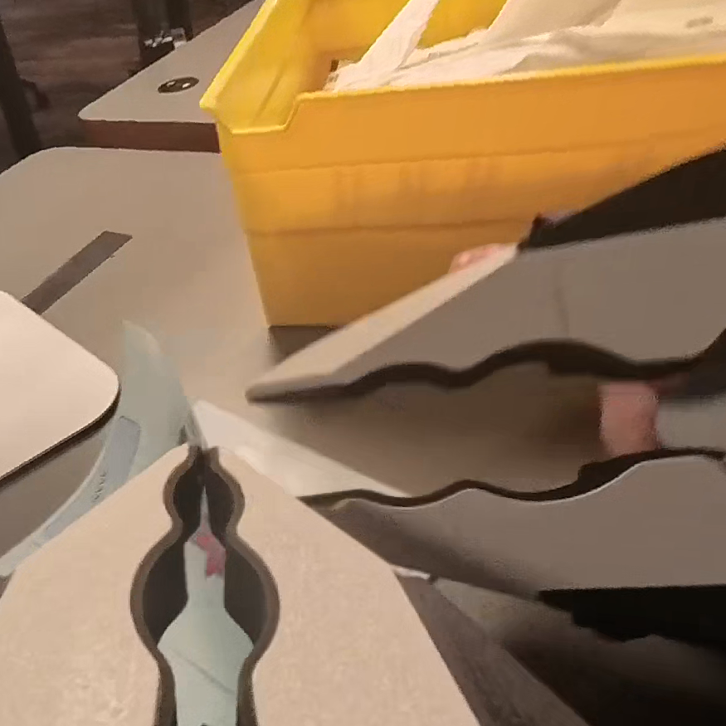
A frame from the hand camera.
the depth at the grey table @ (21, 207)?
Roughly 46.7 cm.

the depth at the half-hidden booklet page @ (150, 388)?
Roughly 15.9 cm.

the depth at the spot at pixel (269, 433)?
Roughly 26.5 cm.

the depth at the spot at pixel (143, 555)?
Roughly 9.0 cm.

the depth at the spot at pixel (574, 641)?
Roughly 19.1 cm.

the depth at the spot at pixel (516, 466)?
Roughly 25.0 cm.

